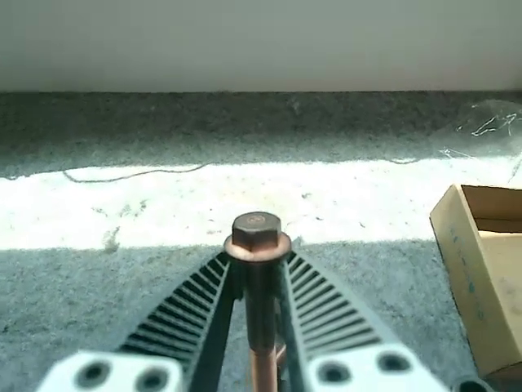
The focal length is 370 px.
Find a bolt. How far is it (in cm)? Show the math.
Position in the image: (256, 230)
Endpoints: (232, 231), (280, 231)
Size in pixels = 280 - 232 = 48 px
Actual size: about 1.5 cm
Depth = focal length * actual size / size in pixels = 370 * 1.5 / 48 = 11.6 cm
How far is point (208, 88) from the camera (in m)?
0.474
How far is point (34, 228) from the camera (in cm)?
33.6
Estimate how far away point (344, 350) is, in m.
0.080
